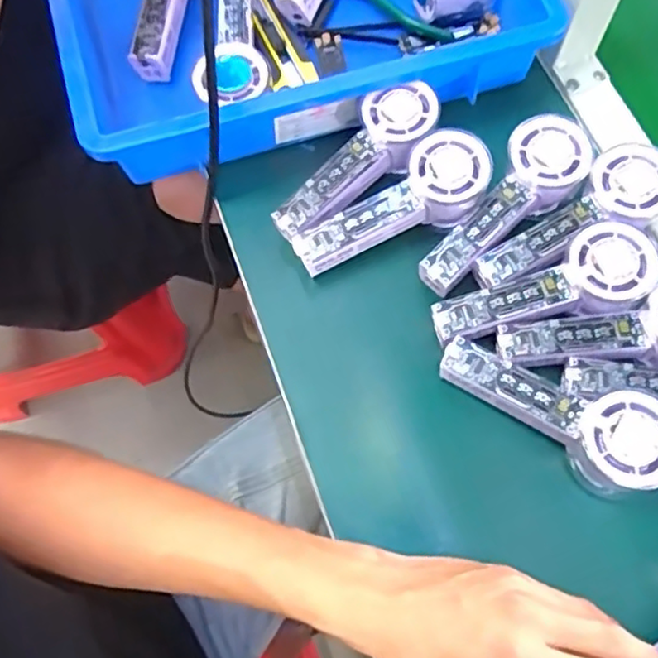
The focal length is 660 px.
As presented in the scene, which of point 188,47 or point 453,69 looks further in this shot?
point 188,47

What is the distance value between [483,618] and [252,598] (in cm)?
12.8

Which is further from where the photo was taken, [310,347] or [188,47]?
[188,47]

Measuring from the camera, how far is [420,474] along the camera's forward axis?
18.66 inches

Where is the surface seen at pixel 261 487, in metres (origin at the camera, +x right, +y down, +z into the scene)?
(-0.059, 0.139, 0.589)

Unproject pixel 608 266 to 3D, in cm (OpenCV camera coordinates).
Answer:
(18.1, -4.0, 41.7)

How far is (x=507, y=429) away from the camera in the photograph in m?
0.452

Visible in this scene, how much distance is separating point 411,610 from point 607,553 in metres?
0.154

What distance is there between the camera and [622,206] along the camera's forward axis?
1.435 feet

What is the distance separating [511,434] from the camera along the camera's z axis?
17.78 inches

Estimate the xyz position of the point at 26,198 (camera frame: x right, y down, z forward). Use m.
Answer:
(-0.299, -0.130, 0.652)

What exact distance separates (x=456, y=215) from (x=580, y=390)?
14.9 centimetres

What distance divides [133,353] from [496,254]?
2.788ft

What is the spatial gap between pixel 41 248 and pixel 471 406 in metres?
0.493

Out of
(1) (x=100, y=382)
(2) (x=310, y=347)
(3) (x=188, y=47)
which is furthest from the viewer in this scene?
(1) (x=100, y=382)

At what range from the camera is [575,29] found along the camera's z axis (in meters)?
0.515

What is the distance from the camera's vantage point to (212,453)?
0.618 metres

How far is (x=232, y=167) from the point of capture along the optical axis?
0.519 m

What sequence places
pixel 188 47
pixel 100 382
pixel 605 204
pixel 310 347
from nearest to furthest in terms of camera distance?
pixel 605 204 < pixel 310 347 < pixel 188 47 < pixel 100 382

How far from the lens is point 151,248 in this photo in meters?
0.747

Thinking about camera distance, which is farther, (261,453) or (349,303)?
(261,453)

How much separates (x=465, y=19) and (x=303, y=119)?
19.0 centimetres

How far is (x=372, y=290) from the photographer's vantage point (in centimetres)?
48.3
